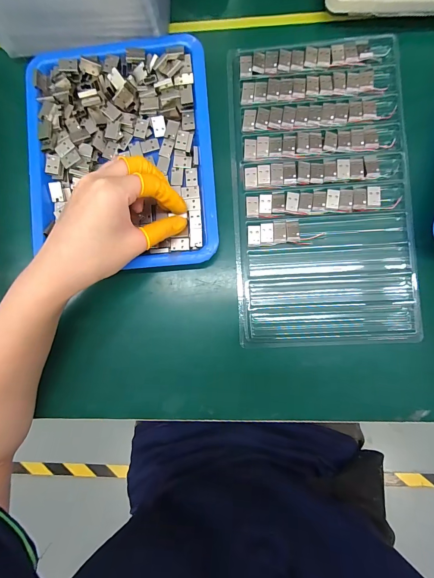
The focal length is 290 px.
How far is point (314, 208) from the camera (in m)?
0.270
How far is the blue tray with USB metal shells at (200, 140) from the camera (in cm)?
28.1
